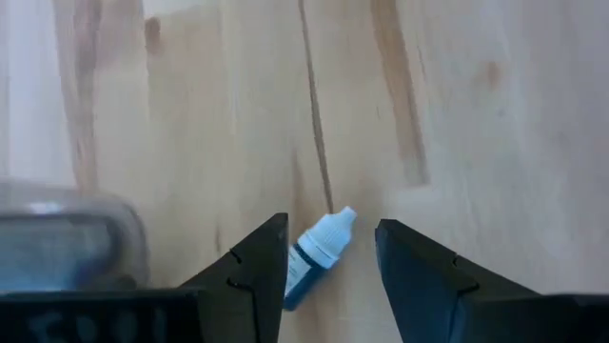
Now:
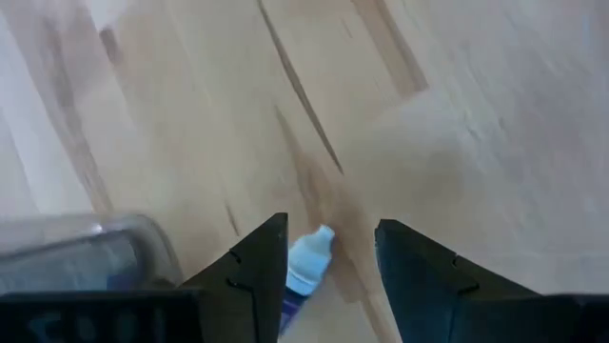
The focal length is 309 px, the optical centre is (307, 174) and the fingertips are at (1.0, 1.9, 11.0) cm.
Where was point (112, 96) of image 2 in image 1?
[136, 82]
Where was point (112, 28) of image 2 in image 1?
[161, 19]
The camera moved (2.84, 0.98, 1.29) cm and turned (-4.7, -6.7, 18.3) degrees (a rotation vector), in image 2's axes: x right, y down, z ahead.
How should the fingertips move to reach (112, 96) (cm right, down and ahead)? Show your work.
In image 1: (136, 82)
Lens distortion: small
With the camera's turn undone = (136, 82) rotated by (4.7, 6.7, -18.3) degrees = (154, 112)
Disparity in x = 154 - 112 = 42 px
Pixels from centre = 154 - 307 = -153 px
Depth = (focal length * move right - pixels from centre * move ahead) / disparity = (309 * 2.84 - (-153) * 1.29) / 42 = (877.56 - (-197.37)) / 42 = 1074.93 / 42 = 25.6 cm
Right of the camera: about -16.3 cm
Down from the camera: about -6.5 cm
Offset = (right, down, depth) - fingertips = (-16.3, -6.5, 25.6) - (1.0, 1.9, 11.0) = (-17.3, -8.4, 14.6) cm
Would closing now pinch that exact spot? no
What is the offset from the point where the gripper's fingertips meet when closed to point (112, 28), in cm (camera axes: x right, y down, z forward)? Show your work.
In image 1: (161, 19)
Lens distortion: small
With the camera's turn undone = (161, 19) rotated by (4.7, 6.7, -18.3) degrees = (154, 44)
Disparity in x = 154 - 112 = 42 px
Pixels from centre = 154 - 307 = -153 px
Depth = (focal length * move right - pixels from centre * move ahead) / disparity = (309 * 2.84 - (-153) * 1.29) / 42 = (877.56 - (-197.37)) / 42 = 1074.93 / 42 = 25.6 cm
Right of the camera: about -16.3 cm
Down from the camera: about -12.3 cm
Offset = (right, down, depth) - fingertips = (-16.3, -12.3, 25.6) - (1.0, 1.9, 11.0) = (-17.3, -14.2, 14.6) cm
Would closing now pinch that exact spot? no
